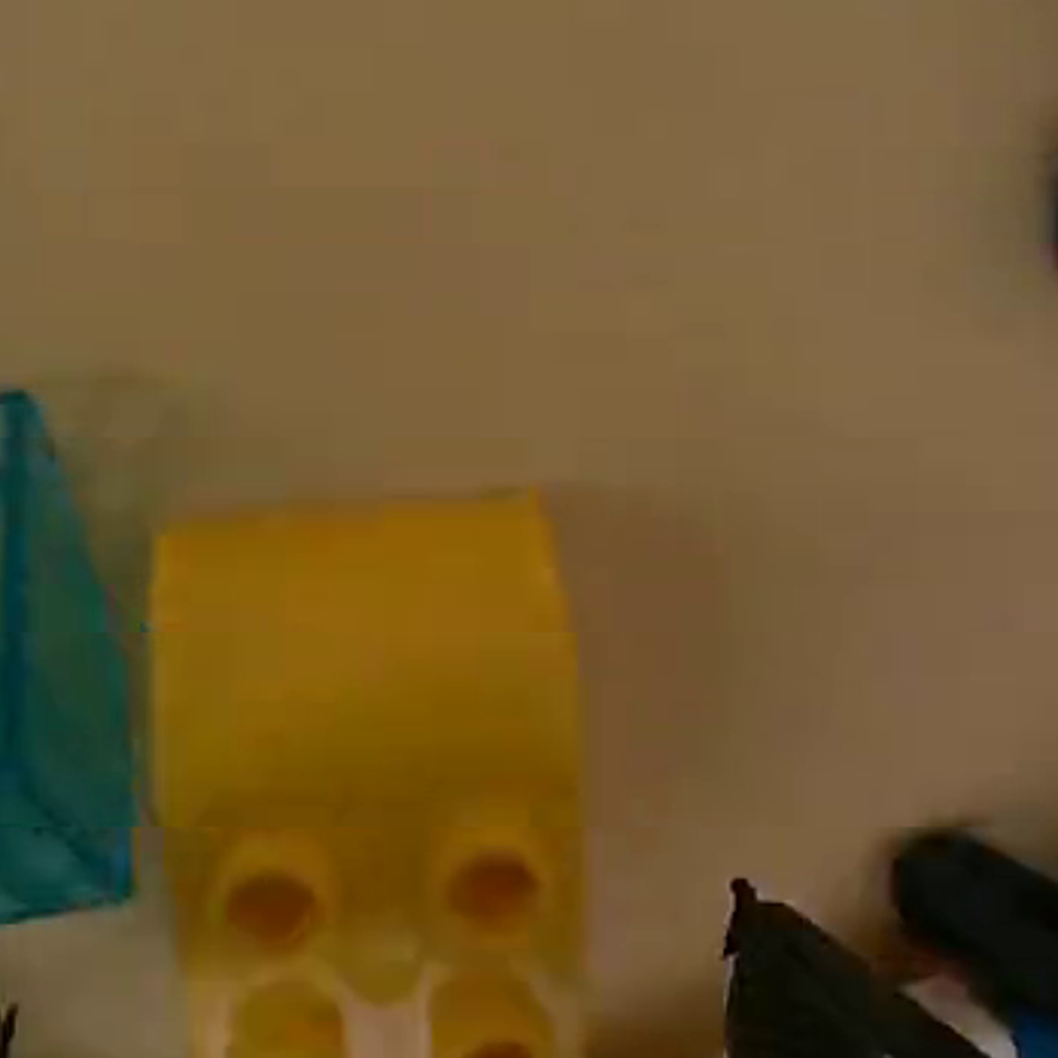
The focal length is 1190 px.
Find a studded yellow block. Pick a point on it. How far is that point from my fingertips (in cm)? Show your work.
Where the fingertips would meet: at (366, 977), depth: about 9.5 cm
Studded yellow block: at (366, 673), depth: about 8.9 cm
Ahead = object depth - fingertip depth = 8.9 - 9.5 = -0.6 cm
Right of the fingertips: about 0.0 cm
Down from the fingertips: about -2.5 cm
Straight-line distance = sqrt(ahead^2 + right^2 + down^2) = sqrt((-0.6)^2 + 0.0^2 + (-2.5)^2) = 2.6 cm
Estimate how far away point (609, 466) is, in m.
0.10
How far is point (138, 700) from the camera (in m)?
0.10
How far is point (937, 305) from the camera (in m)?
0.10
